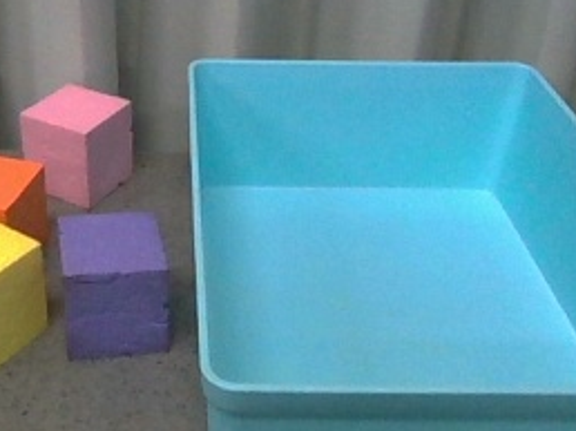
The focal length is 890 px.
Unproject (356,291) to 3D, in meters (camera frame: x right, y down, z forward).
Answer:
(0.041, 0.047, 0.575)

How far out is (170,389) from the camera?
487 mm

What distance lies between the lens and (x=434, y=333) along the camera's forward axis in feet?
1.794

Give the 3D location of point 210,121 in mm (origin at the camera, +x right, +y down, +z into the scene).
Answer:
(-57, -69, 650)

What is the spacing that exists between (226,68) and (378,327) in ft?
0.702

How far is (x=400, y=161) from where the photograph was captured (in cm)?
68.1

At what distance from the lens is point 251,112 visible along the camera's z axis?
65.1 centimetres

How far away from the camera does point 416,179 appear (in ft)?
2.260

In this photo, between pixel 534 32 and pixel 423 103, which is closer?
pixel 423 103

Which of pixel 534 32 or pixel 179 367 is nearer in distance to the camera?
pixel 179 367

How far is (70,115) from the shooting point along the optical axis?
2.064 ft

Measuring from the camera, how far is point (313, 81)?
25.38 inches

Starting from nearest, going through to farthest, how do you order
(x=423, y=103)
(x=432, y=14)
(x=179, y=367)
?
1. (x=179, y=367)
2. (x=423, y=103)
3. (x=432, y=14)

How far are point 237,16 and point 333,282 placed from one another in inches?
8.89

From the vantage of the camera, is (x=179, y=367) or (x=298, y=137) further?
(x=298, y=137)

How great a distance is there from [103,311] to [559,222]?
0.290 m

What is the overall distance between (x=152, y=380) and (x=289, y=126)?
0.242 m

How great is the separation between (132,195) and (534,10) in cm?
34.7

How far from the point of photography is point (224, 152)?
2.179ft

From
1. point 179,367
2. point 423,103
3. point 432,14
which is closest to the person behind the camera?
point 179,367

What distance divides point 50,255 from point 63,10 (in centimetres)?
19.8

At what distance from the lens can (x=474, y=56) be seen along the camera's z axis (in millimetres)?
769

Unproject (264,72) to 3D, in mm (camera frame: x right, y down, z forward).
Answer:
(-18, -102, 637)
